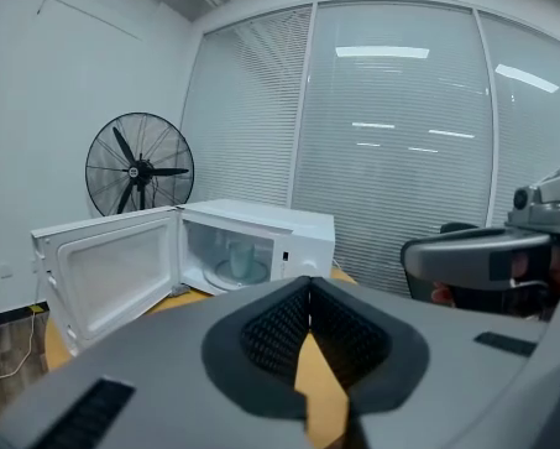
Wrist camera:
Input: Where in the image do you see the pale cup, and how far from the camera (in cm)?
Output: [239, 261], 55.8cm
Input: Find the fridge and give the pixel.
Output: I can't spot any fridge.
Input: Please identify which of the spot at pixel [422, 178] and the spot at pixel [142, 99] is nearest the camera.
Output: the spot at pixel [422, 178]
